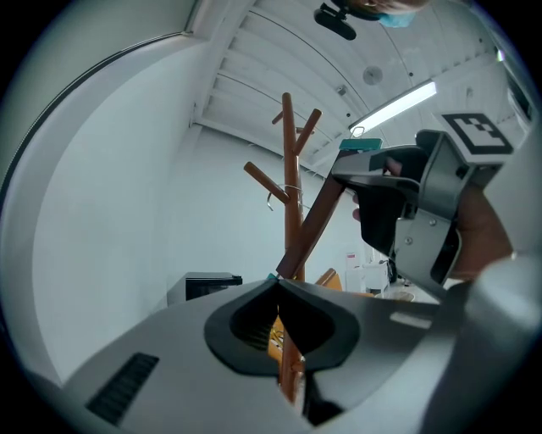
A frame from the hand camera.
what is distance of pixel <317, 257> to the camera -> 1.91 m
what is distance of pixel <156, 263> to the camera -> 0.85 m
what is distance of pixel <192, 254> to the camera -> 1.07 m
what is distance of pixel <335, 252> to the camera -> 2.21 m
